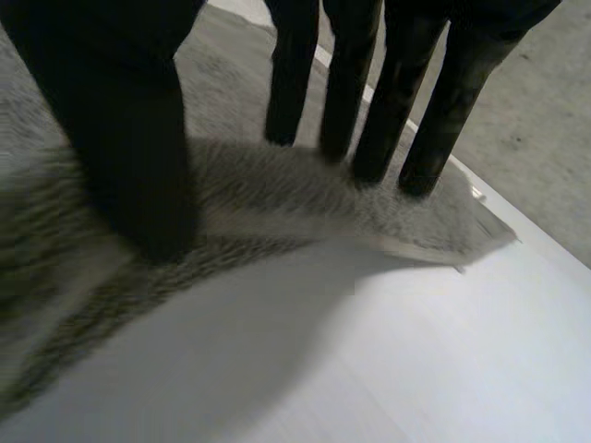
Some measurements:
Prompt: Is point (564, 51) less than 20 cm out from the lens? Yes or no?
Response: No.

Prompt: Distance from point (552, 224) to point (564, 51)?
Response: 24.4 cm.

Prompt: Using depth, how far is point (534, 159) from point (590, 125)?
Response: 7.6 cm.

